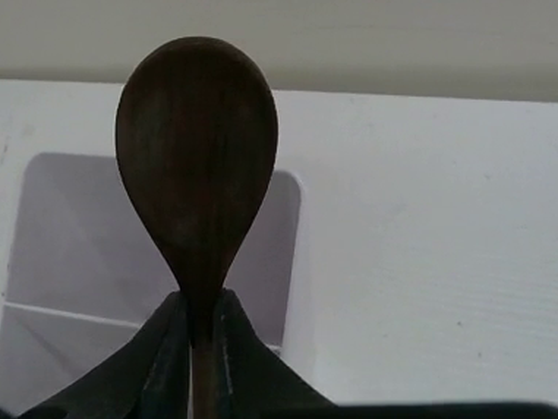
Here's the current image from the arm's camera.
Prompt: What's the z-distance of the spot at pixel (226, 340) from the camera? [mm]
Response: About 105 mm

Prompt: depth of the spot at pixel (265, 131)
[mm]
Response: About 120 mm

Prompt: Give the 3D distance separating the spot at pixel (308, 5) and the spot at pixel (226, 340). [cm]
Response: About 26.2 cm

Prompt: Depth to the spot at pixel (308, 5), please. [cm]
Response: About 32.7 cm

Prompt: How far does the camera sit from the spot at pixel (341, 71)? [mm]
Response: About 365 mm

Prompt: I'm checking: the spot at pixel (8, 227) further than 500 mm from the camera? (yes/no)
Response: No

